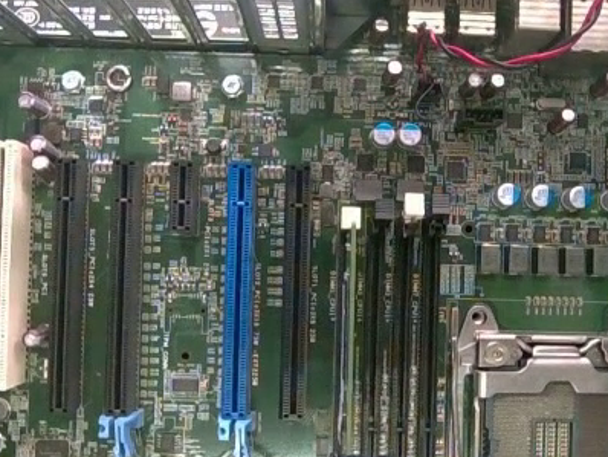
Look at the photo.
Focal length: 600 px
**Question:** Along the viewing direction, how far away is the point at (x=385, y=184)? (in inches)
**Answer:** 8.8in

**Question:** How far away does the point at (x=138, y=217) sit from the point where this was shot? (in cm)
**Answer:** 22.1cm

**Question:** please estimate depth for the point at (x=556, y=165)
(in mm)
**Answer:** 222mm

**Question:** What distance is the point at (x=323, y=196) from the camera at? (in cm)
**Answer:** 22.2cm

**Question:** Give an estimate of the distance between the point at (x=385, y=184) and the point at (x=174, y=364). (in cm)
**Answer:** 10.2cm

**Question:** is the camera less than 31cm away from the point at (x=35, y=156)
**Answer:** Yep

